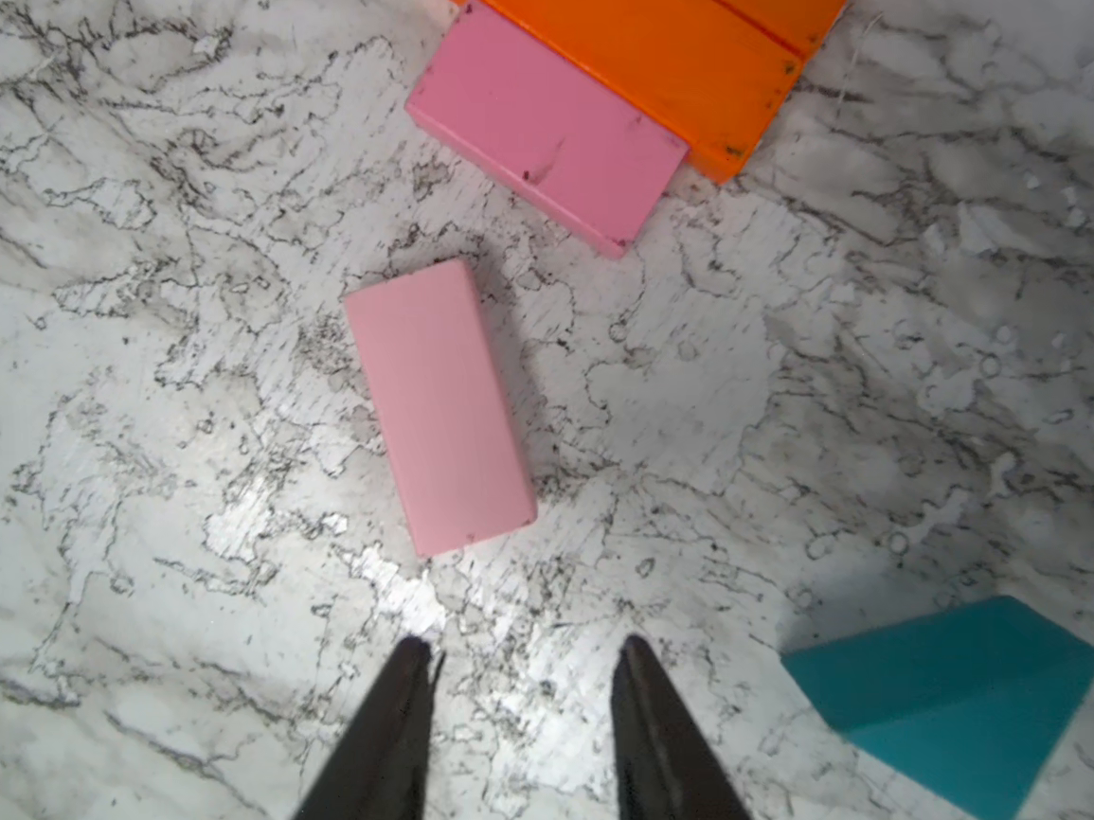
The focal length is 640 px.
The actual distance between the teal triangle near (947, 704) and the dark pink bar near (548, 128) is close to 141 mm.
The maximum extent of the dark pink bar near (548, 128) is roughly 59 mm.
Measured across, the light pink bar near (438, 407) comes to 30 mm.
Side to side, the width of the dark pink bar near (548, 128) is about 30 mm.
